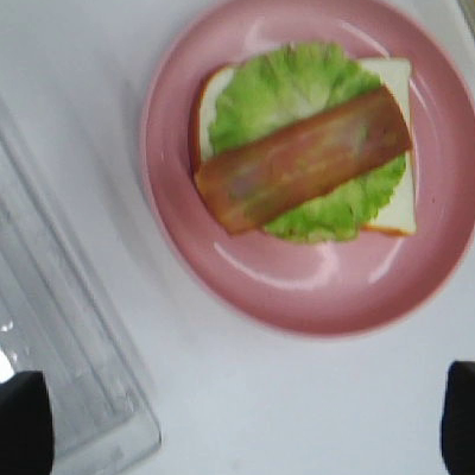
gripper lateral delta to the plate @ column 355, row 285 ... 7.1 centimetres to the right
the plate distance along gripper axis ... 22.3 centimetres
